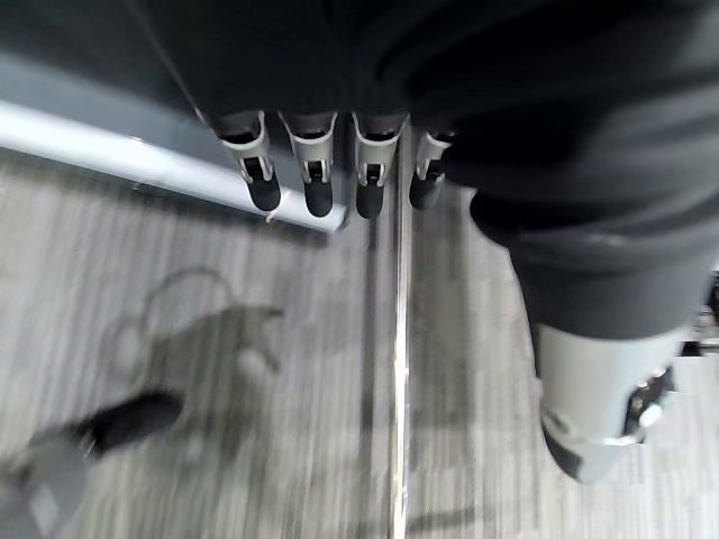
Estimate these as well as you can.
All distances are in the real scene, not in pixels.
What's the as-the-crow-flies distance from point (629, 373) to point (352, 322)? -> around 59.5 centimetres
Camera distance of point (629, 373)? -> around 12.5 centimetres
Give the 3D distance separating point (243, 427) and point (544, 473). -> around 77.3 centimetres
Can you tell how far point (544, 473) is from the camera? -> around 90.6 centimetres
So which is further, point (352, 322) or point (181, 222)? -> point (352, 322)
